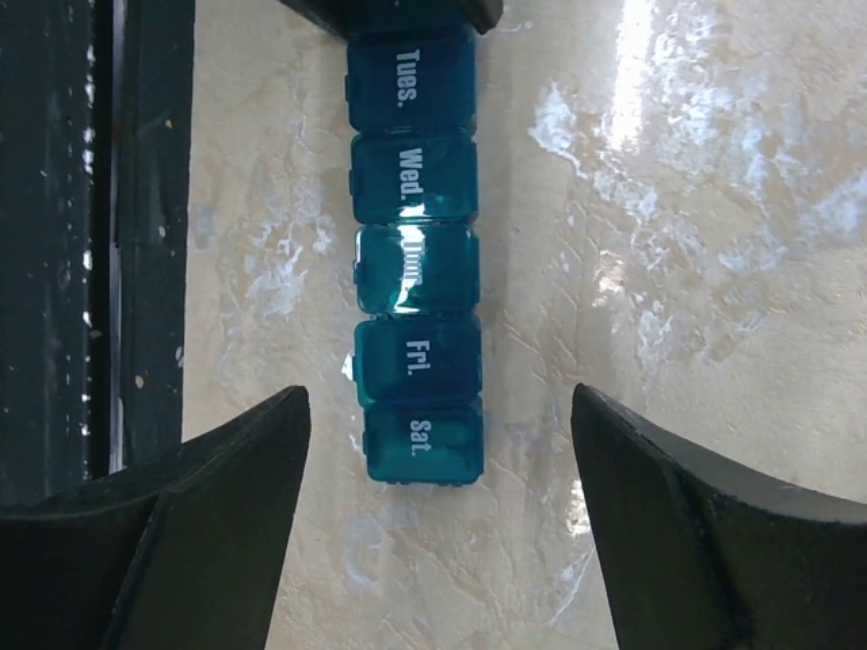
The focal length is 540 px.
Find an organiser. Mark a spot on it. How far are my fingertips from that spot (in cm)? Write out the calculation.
Where the fingertips would meet: pixel (439, 397), depth: about 14.9 cm
Organiser: pixel (411, 54), depth: about 16.3 cm
Ahead = object depth - fingertip depth = 16.3 - 14.9 = 1.4 cm
Right of the fingertips: about -0.9 cm
Down from the fingertips: about -10.4 cm
Straight-line distance = sqrt(ahead^2 + right^2 + down^2) = sqrt(1.4^2 + (-0.9)^2 + (-10.4)^2) = 10.5 cm
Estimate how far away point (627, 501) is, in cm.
10.3
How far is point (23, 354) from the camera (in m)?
0.223
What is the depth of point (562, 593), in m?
0.203
